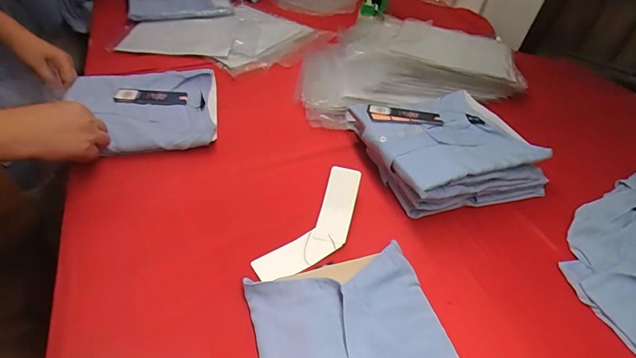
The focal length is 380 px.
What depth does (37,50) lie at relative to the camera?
663 mm

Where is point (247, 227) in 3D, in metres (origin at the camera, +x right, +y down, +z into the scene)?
(-0.101, 0.069, 0.538)

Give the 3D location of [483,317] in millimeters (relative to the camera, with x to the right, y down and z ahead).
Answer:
(210, 175, 476)

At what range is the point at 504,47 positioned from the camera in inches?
37.67

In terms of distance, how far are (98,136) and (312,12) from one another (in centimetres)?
89.2

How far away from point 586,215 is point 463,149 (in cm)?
21.4

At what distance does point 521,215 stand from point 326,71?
0.458 m

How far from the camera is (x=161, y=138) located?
0.641 metres

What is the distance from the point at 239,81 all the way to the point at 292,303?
54.3 centimetres

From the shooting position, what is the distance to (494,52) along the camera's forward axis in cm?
94.6

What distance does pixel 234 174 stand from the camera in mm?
627

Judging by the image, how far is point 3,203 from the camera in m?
0.882

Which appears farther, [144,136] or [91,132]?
[144,136]

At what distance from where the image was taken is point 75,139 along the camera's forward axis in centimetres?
51.1

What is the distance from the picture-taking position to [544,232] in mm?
557

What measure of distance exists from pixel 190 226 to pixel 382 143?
303 millimetres

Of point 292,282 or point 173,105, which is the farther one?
point 173,105

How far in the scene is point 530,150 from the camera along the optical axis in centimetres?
59.4

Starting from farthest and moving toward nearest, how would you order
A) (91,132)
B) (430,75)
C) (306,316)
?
(430,75) → (91,132) → (306,316)

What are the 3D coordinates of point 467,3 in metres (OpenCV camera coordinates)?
(0.465, -0.546, 1.170)

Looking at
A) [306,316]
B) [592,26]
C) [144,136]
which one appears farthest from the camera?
[592,26]

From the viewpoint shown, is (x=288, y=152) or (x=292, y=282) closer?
(x=292, y=282)

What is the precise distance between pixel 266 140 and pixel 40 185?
594 mm
